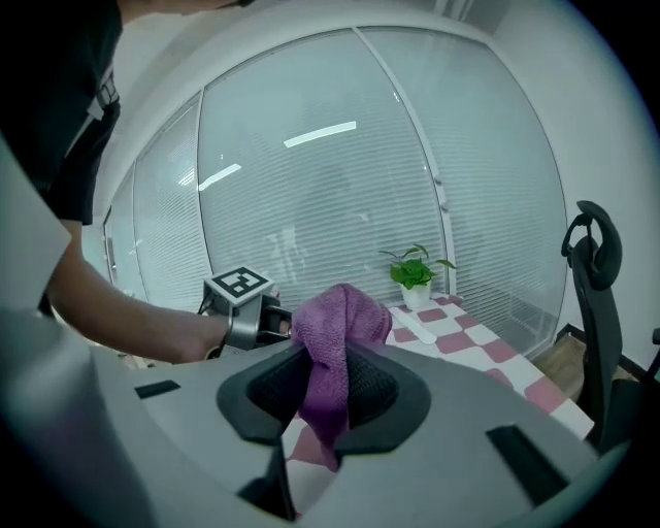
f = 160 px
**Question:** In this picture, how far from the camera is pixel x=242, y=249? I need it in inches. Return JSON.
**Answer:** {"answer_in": 26.9}

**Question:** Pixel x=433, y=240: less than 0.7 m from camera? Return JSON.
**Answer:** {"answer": true}

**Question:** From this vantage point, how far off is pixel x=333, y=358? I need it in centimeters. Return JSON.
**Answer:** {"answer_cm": 8.2}

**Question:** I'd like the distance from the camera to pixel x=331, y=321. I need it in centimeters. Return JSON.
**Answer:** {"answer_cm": 8.8}

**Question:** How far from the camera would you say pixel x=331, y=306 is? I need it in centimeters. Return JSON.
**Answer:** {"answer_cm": 9.4}

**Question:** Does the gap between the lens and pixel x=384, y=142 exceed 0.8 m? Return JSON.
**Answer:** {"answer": false}

